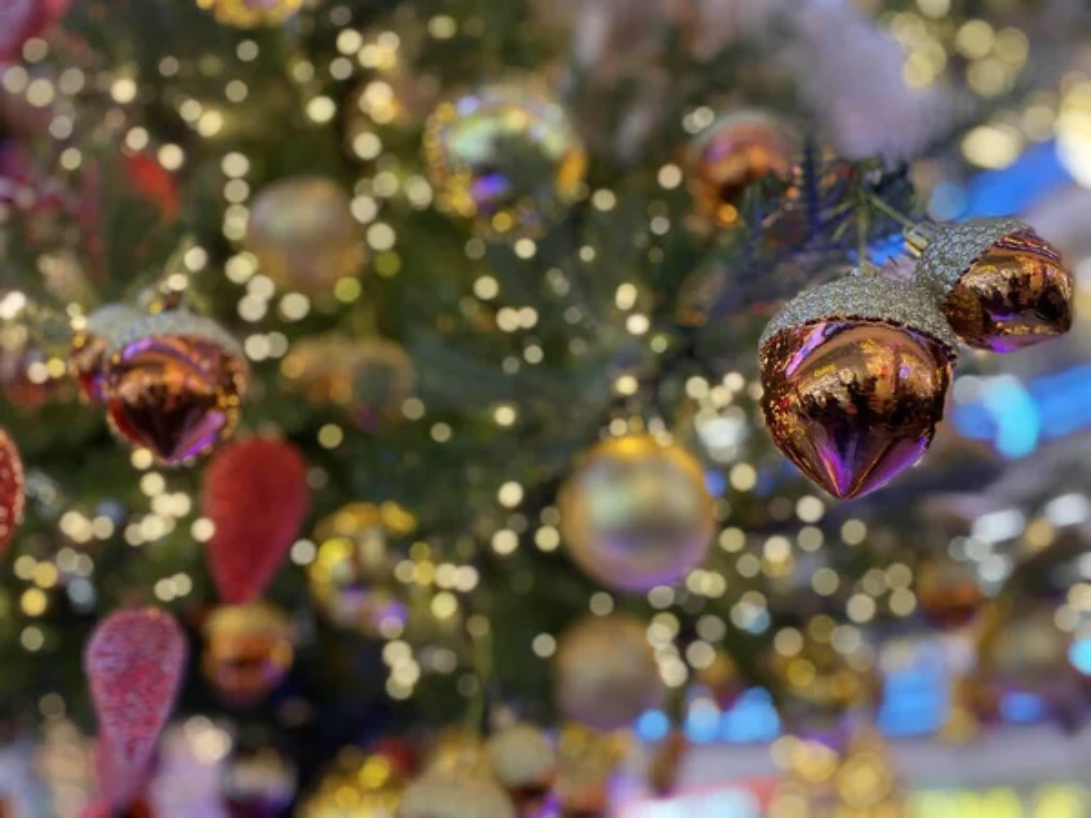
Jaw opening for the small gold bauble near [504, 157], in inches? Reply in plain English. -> The span of the small gold bauble near [504, 157] from edge to edge is 3.9 inches.
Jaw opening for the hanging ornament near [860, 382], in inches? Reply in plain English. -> The span of the hanging ornament near [860, 382] from edge to edge is 2.9 inches.
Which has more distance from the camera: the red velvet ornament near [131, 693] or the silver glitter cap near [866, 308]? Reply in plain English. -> Of the silver glitter cap near [866, 308] and the red velvet ornament near [131, 693], the camera is farther from the red velvet ornament.
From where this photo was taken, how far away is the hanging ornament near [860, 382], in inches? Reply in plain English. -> The camera sees the hanging ornament near [860, 382] at a depth of 27.8 inches.
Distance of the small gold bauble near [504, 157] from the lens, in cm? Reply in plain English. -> The distance from the camera to the small gold bauble near [504, 157] is 112.5 centimeters.
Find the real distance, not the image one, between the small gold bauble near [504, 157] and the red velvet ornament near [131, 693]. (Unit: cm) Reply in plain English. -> Going straight from the small gold bauble near [504, 157] to the red velvet ornament near [131, 693] covers 40.1 centimeters.
